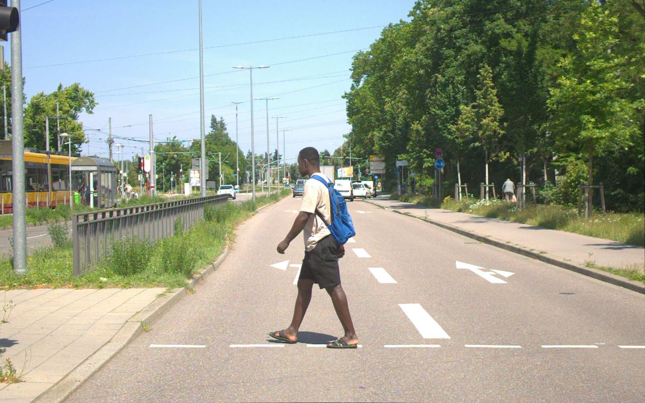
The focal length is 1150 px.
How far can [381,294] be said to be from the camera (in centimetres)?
1523

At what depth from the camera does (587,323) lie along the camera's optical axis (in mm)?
12200

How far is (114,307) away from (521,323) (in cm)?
444

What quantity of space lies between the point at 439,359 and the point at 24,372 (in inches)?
135

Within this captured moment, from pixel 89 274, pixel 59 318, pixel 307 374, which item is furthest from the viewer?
pixel 89 274

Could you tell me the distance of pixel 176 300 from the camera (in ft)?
44.3

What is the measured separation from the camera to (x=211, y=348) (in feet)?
34.0

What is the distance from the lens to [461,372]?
9066mm

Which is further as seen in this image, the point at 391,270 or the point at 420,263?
the point at 420,263

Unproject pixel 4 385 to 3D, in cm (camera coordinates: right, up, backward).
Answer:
(-225, -133, -819)

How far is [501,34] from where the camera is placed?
5889 centimetres

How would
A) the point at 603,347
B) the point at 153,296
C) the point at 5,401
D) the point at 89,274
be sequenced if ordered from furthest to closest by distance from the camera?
the point at 89,274
the point at 153,296
the point at 603,347
the point at 5,401

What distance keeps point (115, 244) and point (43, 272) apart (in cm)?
237

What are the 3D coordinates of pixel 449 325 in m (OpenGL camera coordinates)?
(1.34, -1.32, -11.90)

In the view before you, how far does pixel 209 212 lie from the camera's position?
1339 inches

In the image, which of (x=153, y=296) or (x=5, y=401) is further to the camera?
(x=153, y=296)

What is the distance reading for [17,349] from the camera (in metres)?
9.81

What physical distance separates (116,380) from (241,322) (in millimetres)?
3476

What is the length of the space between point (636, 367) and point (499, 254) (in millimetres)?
14825

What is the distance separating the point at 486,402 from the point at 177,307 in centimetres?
610

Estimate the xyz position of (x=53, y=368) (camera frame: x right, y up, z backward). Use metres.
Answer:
(-2.06, -1.31, -8.88)

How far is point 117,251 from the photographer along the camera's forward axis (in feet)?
52.7

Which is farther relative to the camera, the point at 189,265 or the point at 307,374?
the point at 189,265
